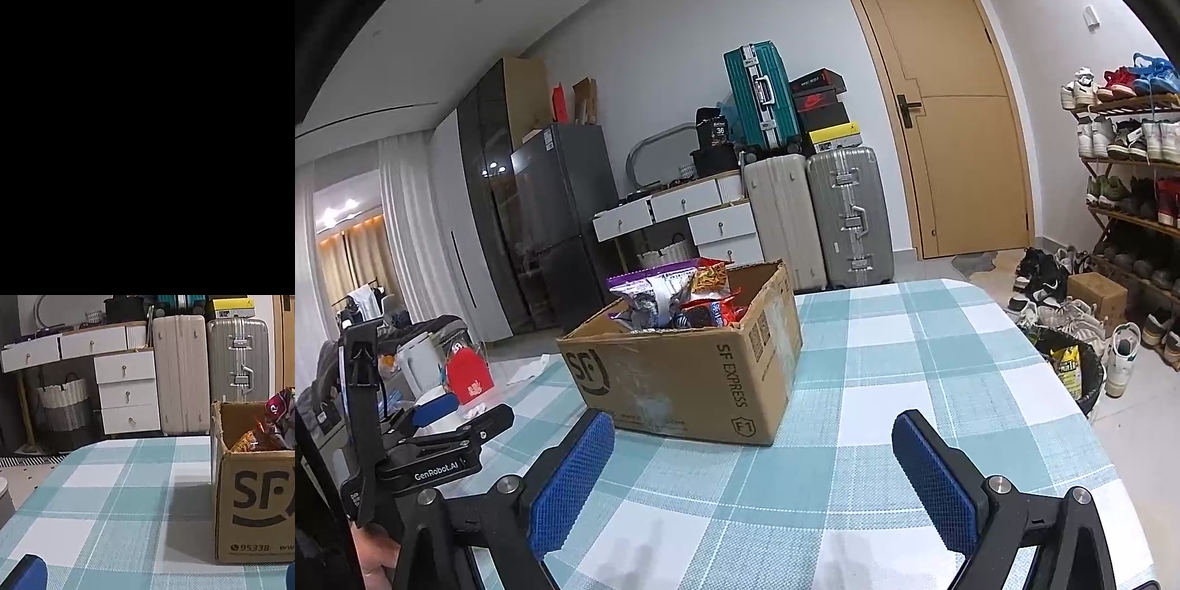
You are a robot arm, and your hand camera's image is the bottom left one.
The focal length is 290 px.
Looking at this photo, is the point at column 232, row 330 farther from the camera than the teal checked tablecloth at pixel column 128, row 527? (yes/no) Yes
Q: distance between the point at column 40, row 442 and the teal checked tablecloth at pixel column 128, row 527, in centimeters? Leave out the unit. 183.3
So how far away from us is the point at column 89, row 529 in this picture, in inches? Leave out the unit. 11.8
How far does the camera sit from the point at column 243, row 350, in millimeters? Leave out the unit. 1509
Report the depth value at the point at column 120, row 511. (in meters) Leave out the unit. 0.328
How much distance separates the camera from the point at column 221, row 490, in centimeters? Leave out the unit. 20.1
